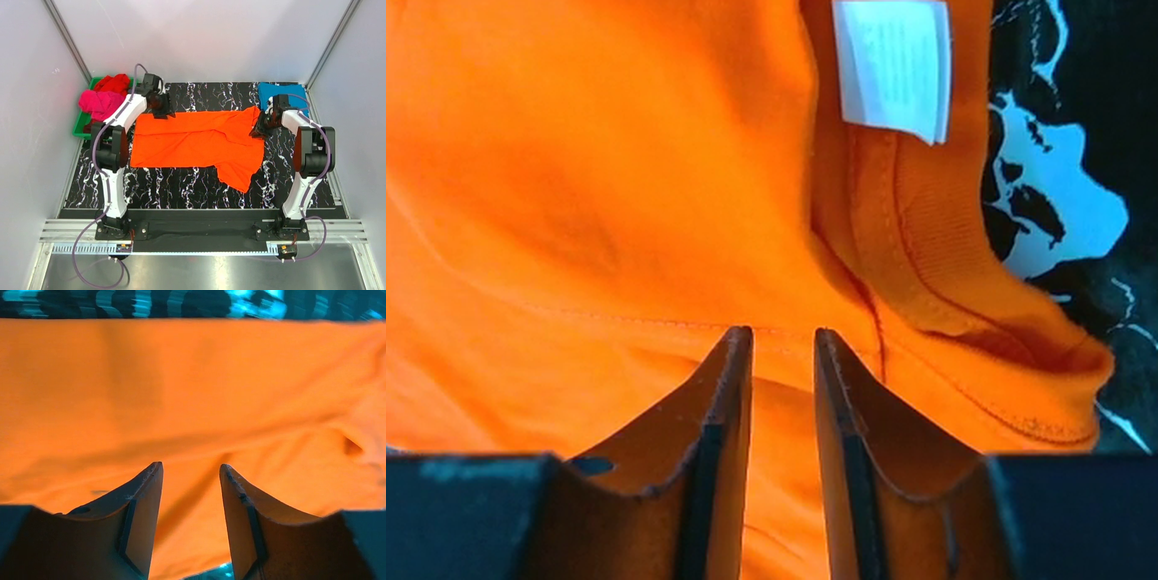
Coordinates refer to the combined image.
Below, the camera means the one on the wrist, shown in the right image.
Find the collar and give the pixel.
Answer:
(916,231)

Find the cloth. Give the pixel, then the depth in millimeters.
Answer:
(549,99), 171 millimeters

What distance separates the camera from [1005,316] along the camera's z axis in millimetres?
142

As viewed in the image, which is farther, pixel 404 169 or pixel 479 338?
pixel 479 338

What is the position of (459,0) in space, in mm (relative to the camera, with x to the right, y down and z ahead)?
(-80, -73, 163)

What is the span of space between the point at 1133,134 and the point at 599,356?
0.193 m

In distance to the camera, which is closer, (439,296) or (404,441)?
(439,296)

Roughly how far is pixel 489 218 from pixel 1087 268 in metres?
0.163

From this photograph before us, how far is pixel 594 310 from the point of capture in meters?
0.195

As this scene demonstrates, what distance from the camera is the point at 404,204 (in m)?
0.207

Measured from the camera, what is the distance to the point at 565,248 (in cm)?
19.0

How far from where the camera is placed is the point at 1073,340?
14.1 cm

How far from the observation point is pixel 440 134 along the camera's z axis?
0.196m

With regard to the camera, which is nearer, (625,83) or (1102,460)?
(1102,460)

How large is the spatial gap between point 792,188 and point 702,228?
3.7 centimetres

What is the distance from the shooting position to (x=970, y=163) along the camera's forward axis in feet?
0.436

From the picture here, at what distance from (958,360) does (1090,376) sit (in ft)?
0.093

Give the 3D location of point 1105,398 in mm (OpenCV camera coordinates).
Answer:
(79, 26, 153)

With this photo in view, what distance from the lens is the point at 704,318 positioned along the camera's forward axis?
0.188 m
